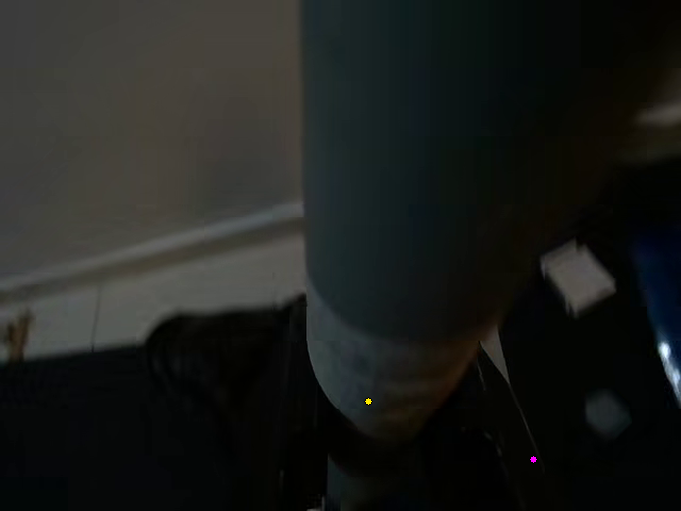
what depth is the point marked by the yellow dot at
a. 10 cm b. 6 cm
b
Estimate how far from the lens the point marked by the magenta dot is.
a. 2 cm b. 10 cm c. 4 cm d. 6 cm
d
